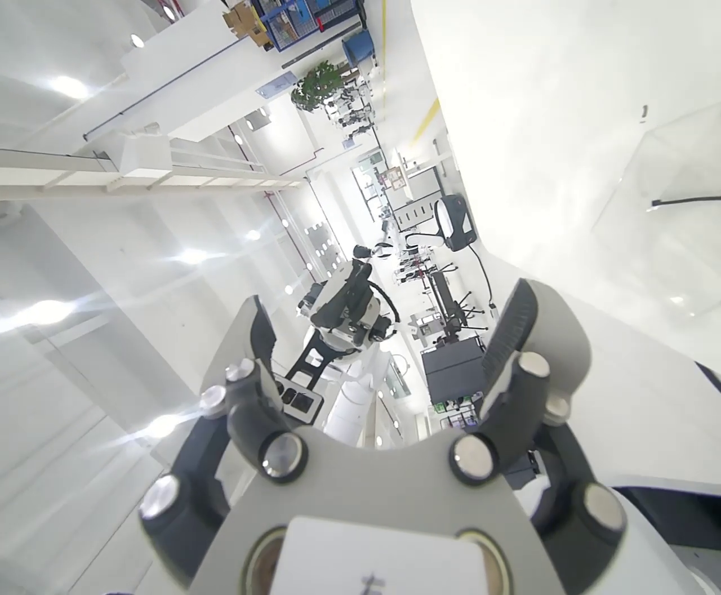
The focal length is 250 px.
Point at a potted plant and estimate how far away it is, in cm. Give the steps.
Location: (321, 81)
Opposite edges: (295, 105), (339, 67)
Apparent span = √((339 − 295)² + (105 − 67)²) = 58 px
Real span ≈ 106.6 cm
Distance from the camera = focal length × real span ÷ apparent span = 250 × 106.6 ÷ 58 = 459.5 cm
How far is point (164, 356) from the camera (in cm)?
396.8
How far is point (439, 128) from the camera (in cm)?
279.5
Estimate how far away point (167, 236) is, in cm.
471.3
